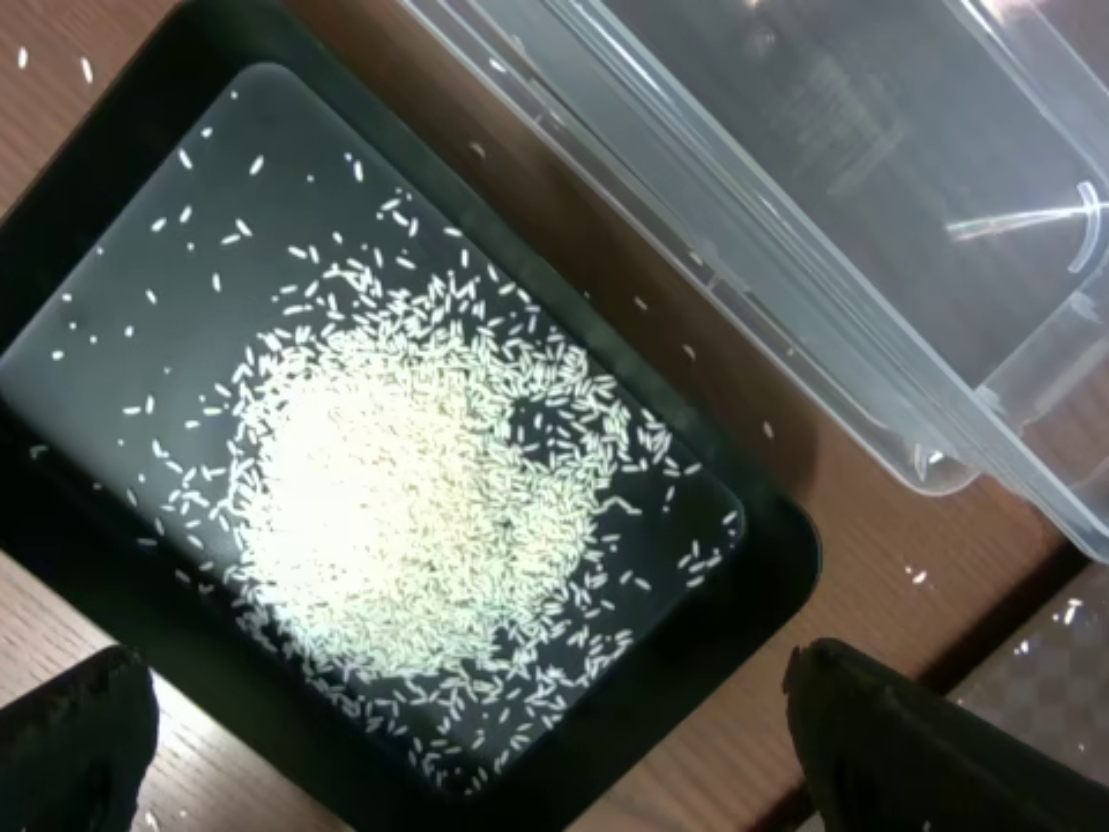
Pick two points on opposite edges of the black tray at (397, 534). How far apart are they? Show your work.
Actual size: about 27.9 cm
Endpoints: (35, 183), (632, 761)
Size in pixels = sqrt((632 - 35)^2 + (761 - 183)^2) = 831 px
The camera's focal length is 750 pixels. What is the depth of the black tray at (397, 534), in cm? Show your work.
Depth = focal length * actual size / size in pixels = 750 * 27.9 / 831 = 25.2 cm
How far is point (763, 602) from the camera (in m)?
0.27
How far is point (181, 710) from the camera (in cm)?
29.8
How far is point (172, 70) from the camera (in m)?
0.23
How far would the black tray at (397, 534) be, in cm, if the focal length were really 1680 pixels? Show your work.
Depth = focal length * actual size / size in pixels = 1680 * 27.9 / 831 = 56.4 cm
